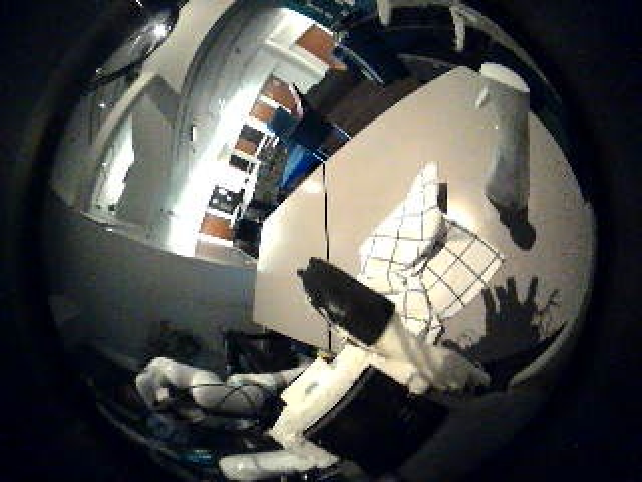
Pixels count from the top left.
Question: Of the two, the spot at pixel (352, 185) and the spot at pixel (422, 290), which is closest to the camera? Answer in a sentence.
Answer: Of the spot at pixel (352, 185) and the spot at pixel (422, 290), nearest the camera position is the spot at pixel (422, 290).

Question: Along the viewing direction, how far away is the spot at pixel (283, 127)? Roughly is fine. Answer in a sentence.
Answer: Measured from the camera, the spot at pixel (283, 127) is 267 cm away.

Question: Looking at this photo, is the spot at pixel (249, 296) or the spot at pixel (358, 207) farther from where the picture was taken? Answer in a sentence.
Answer: Between the spot at pixel (249, 296) and the spot at pixel (358, 207), the object deeper in the scene is the spot at pixel (249, 296).

Question: How far is the spot at pixel (456, 215) from me, looking through this camera? Roughly is fine. Answer in a sentence.
Answer: The distance between the camera and the spot at pixel (456, 215) comes out to 25 cm.

Question: How distant is the spot at pixel (358, 207) from the spot at pixel (422, 290)? Roughly is fine. Answer in a sentence.
Answer: The spot at pixel (422, 290) and the spot at pixel (358, 207) are 33 cm apart.

Question: distance camera the spot at pixel (265, 294)
Roughly is fine. Answer in a sentence.
Answer: The distance from the camera to the spot at pixel (265, 294) is 91 cm.

Question: How far is the spot at pixel (283, 127) to the spot at pixel (456, 215)? Roughly is fine. Answer in a sentence.
Answer: The 3D distance between the spot at pixel (283, 127) and the spot at pixel (456, 215) comes to 345 cm.

